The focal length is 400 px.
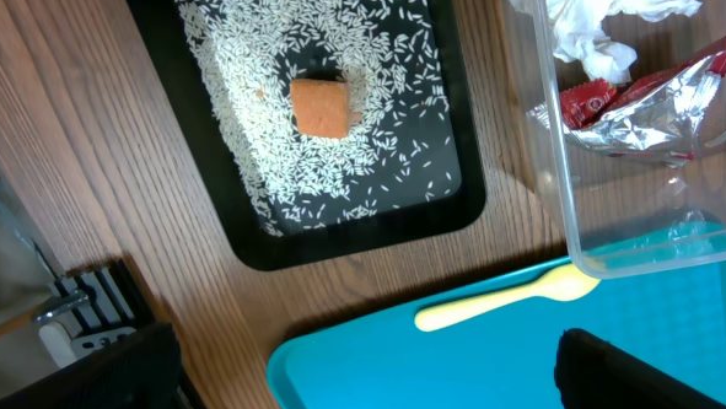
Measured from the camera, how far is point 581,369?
3.33 inches

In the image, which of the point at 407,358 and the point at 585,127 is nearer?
the point at 585,127

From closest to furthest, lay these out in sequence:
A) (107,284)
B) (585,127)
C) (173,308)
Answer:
1. (585,127)
2. (107,284)
3. (173,308)

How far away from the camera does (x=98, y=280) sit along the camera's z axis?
0.34 m

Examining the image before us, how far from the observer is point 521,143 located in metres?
0.29

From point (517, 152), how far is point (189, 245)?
278 mm

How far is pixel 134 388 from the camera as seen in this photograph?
0.08 meters

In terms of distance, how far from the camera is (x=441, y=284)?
34.2 cm

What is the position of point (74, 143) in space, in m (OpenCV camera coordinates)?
(-0.228, -0.049, 0.316)

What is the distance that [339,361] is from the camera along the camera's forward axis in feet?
1.23

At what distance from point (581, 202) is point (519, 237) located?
2.15 inches

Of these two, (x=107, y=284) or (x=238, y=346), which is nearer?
(x=107, y=284)

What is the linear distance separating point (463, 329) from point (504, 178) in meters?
0.14

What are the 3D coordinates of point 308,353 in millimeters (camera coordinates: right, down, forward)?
(-50, 139, 374)

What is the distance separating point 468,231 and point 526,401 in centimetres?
18.9

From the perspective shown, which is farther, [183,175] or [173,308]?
[173,308]

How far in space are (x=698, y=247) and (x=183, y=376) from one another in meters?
0.43

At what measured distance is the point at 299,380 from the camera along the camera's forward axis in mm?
387

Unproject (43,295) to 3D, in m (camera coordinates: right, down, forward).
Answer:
(-1.149, 0.327, 1.440)

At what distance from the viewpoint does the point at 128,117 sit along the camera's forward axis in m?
0.31

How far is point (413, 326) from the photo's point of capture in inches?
13.98

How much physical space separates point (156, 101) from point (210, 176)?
0.244ft

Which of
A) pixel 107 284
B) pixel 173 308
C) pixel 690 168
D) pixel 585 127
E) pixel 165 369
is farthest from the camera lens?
pixel 173 308
